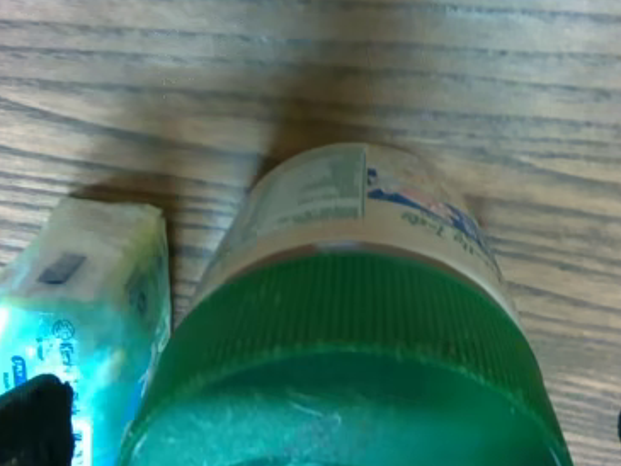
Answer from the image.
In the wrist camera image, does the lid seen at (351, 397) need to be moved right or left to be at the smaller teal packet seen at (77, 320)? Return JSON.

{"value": "left"}

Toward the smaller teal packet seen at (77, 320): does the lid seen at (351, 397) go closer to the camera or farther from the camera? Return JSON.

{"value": "farther"}

